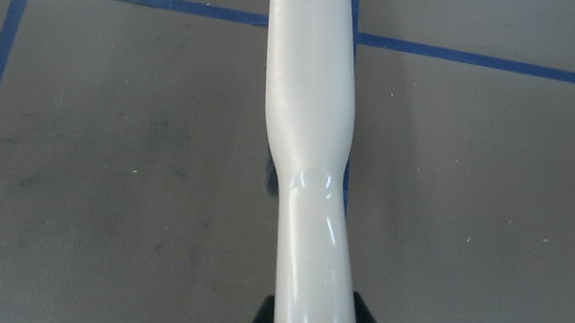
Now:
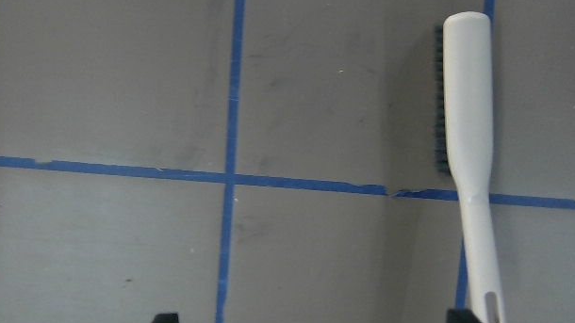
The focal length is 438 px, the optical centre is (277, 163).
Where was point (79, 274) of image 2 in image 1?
out of view
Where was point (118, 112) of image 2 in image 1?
out of view
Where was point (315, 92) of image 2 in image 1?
[90, 200]
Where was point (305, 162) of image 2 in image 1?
[57, 312]
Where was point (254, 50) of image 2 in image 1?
[4, 132]
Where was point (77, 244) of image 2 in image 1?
out of view
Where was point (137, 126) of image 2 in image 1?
out of view
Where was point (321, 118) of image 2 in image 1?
[95, 239]
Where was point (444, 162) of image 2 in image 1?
hidden
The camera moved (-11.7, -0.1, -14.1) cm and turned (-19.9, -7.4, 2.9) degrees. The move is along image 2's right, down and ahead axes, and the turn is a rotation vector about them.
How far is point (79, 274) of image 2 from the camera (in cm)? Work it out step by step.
In image 1: out of view, so can't triangulate
Depth by eye ~ 43.3 cm
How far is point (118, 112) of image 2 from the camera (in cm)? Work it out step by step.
In image 1: out of view, so can't triangulate
Depth by eye ~ 42.0 cm
